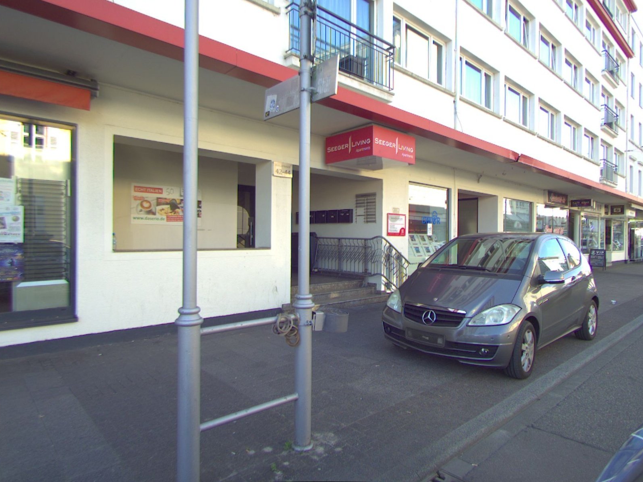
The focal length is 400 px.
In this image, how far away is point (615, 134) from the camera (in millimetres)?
22726

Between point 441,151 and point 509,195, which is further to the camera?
point 509,195

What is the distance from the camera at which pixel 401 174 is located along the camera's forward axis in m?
9.45

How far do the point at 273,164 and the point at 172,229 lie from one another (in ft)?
8.20

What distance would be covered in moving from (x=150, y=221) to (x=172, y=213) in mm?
458

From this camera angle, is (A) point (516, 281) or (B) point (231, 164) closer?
(A) point (516, 281)

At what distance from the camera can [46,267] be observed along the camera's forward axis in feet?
16.2

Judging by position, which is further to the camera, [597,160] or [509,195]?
[597,160]

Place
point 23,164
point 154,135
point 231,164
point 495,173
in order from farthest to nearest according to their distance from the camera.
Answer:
point 495,173 → point 231,164 → point 154,135 → point 23,164

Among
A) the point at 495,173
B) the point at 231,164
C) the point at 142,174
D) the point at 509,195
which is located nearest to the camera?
the point at 142,174

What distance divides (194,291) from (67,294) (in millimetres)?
1636

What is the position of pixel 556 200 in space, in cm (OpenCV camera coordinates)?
(951, -157, 1608)

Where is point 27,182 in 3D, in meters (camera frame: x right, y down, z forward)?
(-3.55, -0.68, 4.84)

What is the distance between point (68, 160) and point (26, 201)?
2.22 feet

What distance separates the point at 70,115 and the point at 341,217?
19.9 ft

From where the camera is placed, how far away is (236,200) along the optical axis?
28.8 ft

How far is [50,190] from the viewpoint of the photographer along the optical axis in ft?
16.4

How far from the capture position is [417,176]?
986 cm

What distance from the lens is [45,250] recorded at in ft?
16.3

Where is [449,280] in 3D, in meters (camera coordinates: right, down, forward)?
(1.56, 0.46, 4.83)

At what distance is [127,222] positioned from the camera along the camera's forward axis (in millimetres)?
7322

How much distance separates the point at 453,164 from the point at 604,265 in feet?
51.0

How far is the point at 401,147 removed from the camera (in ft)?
23.7
